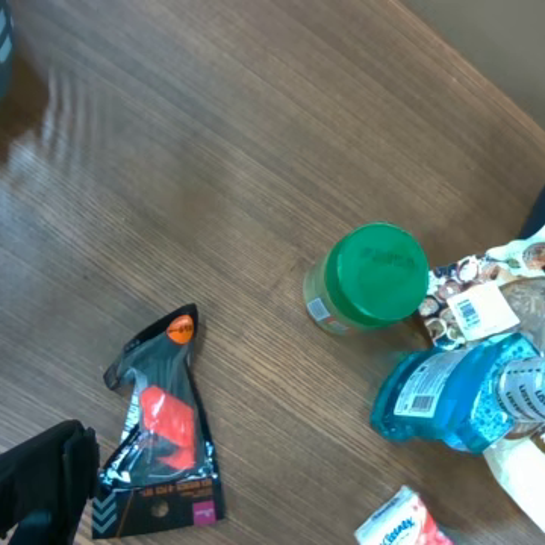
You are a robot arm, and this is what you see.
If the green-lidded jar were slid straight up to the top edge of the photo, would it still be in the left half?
no
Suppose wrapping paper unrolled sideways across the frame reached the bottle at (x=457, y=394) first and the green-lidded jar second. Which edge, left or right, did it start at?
right
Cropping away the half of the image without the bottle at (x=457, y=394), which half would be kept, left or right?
right
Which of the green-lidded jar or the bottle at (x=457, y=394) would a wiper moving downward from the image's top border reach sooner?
the green-lidded jar
